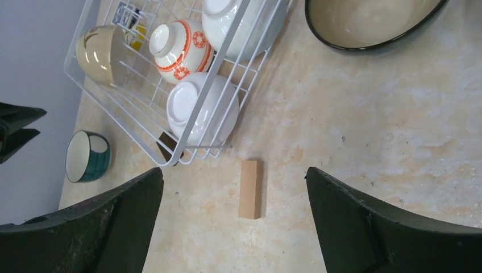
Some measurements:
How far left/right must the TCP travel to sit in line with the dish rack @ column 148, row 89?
left: 19.0 centimeters
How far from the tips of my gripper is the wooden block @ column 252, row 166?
17.7 centimeters
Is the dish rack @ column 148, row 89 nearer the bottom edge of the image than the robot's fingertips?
no
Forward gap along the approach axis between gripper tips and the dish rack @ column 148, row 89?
32.9 centimeters
